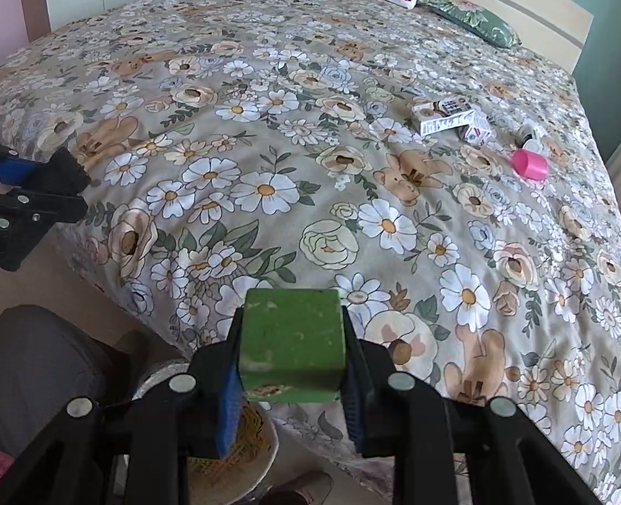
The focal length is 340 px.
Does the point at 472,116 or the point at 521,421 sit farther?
the point at 472,116

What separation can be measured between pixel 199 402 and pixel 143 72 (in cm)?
70.8

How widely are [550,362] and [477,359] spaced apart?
0.433 feet

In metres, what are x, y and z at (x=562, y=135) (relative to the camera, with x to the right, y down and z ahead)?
(0.762, -0.335, 0.776)

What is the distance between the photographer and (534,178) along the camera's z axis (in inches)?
22.18

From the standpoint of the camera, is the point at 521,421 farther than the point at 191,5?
No

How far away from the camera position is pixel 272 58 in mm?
672

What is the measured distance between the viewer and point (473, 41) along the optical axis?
126.0 centimetres

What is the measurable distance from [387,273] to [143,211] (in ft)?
0.974

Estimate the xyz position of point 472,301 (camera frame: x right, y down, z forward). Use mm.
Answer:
(190, 58, 369)

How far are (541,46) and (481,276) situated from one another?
1.925 meters

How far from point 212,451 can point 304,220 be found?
331 mm

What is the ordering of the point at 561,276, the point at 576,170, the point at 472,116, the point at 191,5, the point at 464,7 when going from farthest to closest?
the point at 464,7 > the point at 191,5 > the point at 576,170 > the point at 472,116 > the point at 561,276

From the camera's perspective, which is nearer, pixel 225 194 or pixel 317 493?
pixel 225 194

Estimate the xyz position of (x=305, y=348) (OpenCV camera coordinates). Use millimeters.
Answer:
(-1, 27, 93)

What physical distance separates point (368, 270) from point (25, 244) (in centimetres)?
31.4

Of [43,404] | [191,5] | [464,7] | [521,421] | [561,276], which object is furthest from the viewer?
[464,7]

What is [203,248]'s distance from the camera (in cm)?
36.5

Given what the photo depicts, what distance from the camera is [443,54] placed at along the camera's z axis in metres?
0.981

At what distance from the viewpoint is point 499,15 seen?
1.397m

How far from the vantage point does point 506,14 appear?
137.3 cm

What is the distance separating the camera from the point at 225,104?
21.06 inches

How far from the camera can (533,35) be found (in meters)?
1.362
